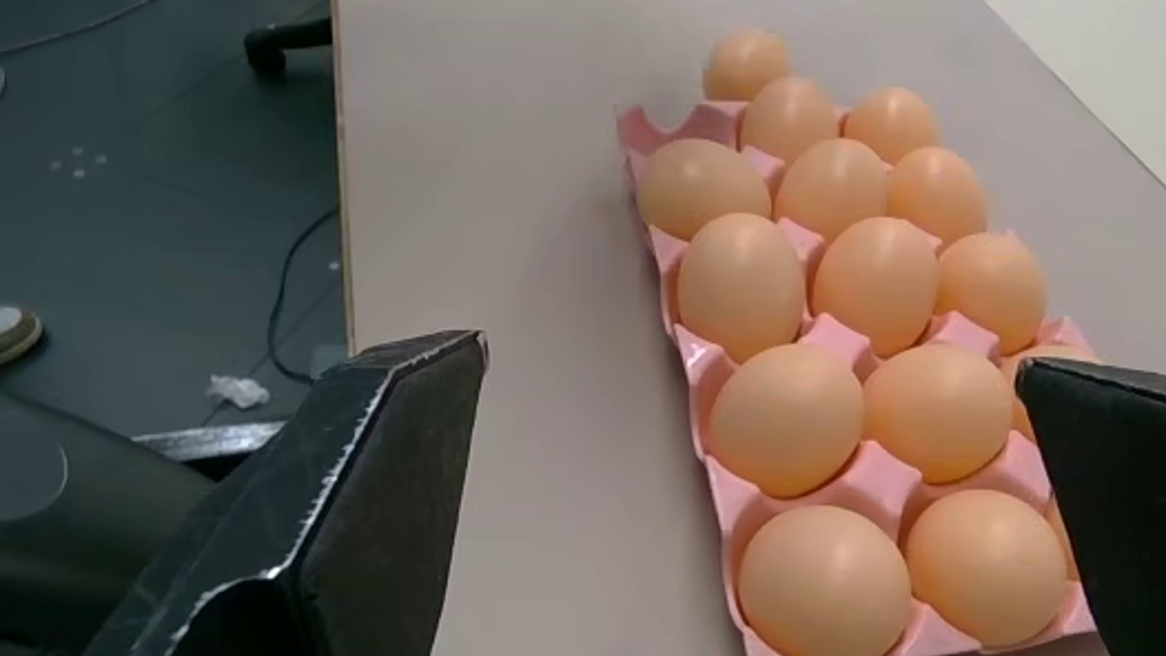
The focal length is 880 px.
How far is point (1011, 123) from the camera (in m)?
0.441
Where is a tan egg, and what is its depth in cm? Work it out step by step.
Position in the image: (938, 400)
Edges: (937, 344), (937, 482)
Span in the image = 482 − 344 = 138 px
Actual span ≈ 3.9 cm
Depth = focal length × actual span ÷ span in the image = 880 × 3.9 ÷ 138 = 24.9 cm
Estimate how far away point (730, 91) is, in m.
0.373
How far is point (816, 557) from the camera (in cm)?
20.3
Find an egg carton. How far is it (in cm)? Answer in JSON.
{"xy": [878, 484], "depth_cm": 22.7}
